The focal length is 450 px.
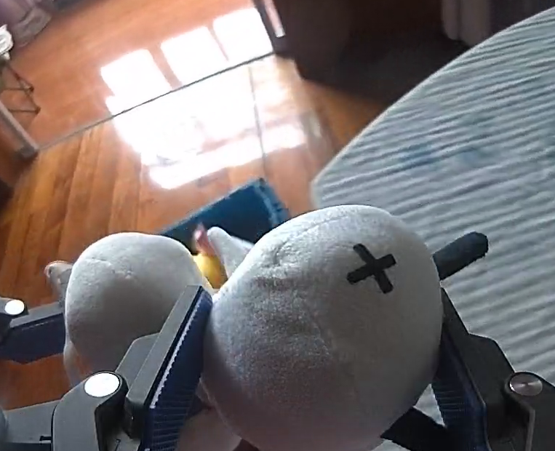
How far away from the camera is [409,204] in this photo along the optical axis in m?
0.292

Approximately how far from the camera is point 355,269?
0.085m

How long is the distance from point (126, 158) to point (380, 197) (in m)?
1.580

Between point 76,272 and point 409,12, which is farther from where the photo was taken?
point 409,12

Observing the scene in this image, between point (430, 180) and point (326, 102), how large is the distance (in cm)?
126.2

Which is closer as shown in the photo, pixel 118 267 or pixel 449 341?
pixel 449 341

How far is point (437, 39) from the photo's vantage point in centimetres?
150.5

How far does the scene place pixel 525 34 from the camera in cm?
34.2

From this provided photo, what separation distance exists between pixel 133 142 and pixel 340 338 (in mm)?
1818

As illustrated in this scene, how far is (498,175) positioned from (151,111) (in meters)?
1.767

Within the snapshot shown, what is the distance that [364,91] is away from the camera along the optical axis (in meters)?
1.470

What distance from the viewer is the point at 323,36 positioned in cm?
148.3

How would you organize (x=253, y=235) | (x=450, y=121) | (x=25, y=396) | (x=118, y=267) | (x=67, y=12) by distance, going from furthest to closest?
1. (x=67, y=12)
2. (x=25, y=396)
3. (x=253, y=235)
4. (x=450, y=121)
5. (x=118, y=267)

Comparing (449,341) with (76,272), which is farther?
(76,272)

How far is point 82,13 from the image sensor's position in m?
3.058

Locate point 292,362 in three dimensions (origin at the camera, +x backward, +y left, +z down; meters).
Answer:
(-0.082, -0.002, 0.026)

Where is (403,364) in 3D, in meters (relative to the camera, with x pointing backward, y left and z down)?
(-0.082, -0.024, 0.027)

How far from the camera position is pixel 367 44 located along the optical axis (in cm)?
152.2

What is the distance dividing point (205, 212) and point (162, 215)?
1.677 ft

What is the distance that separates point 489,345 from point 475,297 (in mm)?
173

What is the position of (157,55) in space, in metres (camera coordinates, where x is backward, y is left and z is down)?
(-2.122, 0.629, -0.852)

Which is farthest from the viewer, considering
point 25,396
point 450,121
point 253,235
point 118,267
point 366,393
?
point 25,396

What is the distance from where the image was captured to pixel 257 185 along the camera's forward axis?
977 mm
